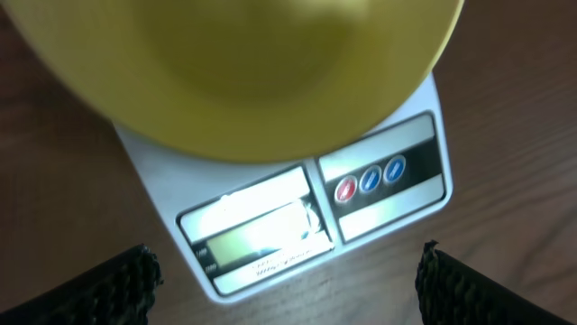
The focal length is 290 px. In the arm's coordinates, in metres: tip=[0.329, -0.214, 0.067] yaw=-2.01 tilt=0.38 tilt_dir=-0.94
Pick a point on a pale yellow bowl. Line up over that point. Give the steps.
Pale yellow bowl: at (251, 80)
Going straight down, the gripper lands at: (268, 216)
Gap right in the image ≈ -0.010 m
Gap up in the image ≈ 0.064 m
Image right, in the arm's axes = (cos(yaw), sin(yaw)) = (cos(-2.01), sin(-2.01)) = (-0.425, -0.905)
Image up, in the arm's axes = (-sin(yaw), cos(yaw)) = (0.905, -0.425)
Move = gap right · image right + gap up · image up = -0.010 · (-0.425, -0.905) + 0.064 · (0.905, -0.425) = (0.062, -0.018) m
Target = tip + move = (0.329, -0.214) + (0.062, -0.018) = (0.391, -0.232) m
Distance to move = √(0.062² + (-0.018)²) = 0.065 m
Already lined up (within 0.02 m)? 0.065 ≥ 0.02, so no
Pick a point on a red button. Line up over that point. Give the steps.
Red button: at (345, 190)
Going straight down, the gripper lands at: (268, 216)
Gap right in the image ≈ 0.041 m
Gap up in the image ≈ 0.012 m
Image right, in the arm's axes = (cos(yaw), sin(yaw)) = (cos(-2.01), sin(-2.01)) = (-0.425, -0.905)
Image up, in the arm's axes = (-sin(yaw), cos(yaw)) = (0.905, -0.425)
Move = gap right · image right + gap up · image up = 0.041 · (-0.425, -0.905) + 0.012 · (0.905, -0.425) = (-0.007, -0.042) m
Target = tip + move = (0.329, -0.214) + (-0.007, -0.042) = (0.322, -0.256) m
Distance to move = √((-0.007)² + (-0.042)²) = 0.043 m
Already lined up (within 0.02 m)? 0.043 ≥ 0.02, so no
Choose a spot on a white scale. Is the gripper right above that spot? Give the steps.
White scale: at (261, 220)
Going straight down, the gripper lands at: (268, 216)
Gap right in the image ≈ -0.004 m
Gap up in the image ≈ -0.002 m
Image right, in the arm's axes = (cos(yaw), sin(yaw)) = (cos(-2.01), sin(-2.01)) = (-0.425, -0.905)
Image up, in the arm's axes = (-sin(yaw), cos(yaw)) = (0.905, -0.425)
Move = gap right · image right + gap up · image up = -0.004 · (-0.425, -0.905) + (-0.002) · (0.905, -0.425) = (0.000, 0.004) m
Target = tip + move = (0.329, -0.214) + (0.000, 0.004) = (0.329, -0.210) m
Distance to move = √(0.000² + 0.004²) = 0.004 m
Lined up (within 0.02 m)? 0.004 < 0.02, so yes
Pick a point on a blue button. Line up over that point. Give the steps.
Blue button: at (393, 171)
Going straight down, the gripper lands at: (268, 216)
Gap right in the image ≈ 0.067 m
Gap up in the image ≈ 0.022 m
Image right, in the arm's axes = (cos(yaw), sin(yaw)) = (cos(-2.01), sin(-2.01)) = (-0.425, -0.905)
Image up, in the arm's axes = (-sin(yaw), cos(yaw)) = (0.905, -0.425)
Move = gap right · image right + gap up · image up = 0.067 · (-0.425, -0.905) + 0.022 · (0.905, -0.425) = (-0.009, -0.070) m
Target = tip + move = (0.329, -0.214) + (-0.009, -0.070) = (0.320, -0.284) m
Distance to move = √((-0.009)² + (-0.070)²) = 0.071 m
Already lined up (within 0.02 m)? 0.071 ≥ 0.02, so no
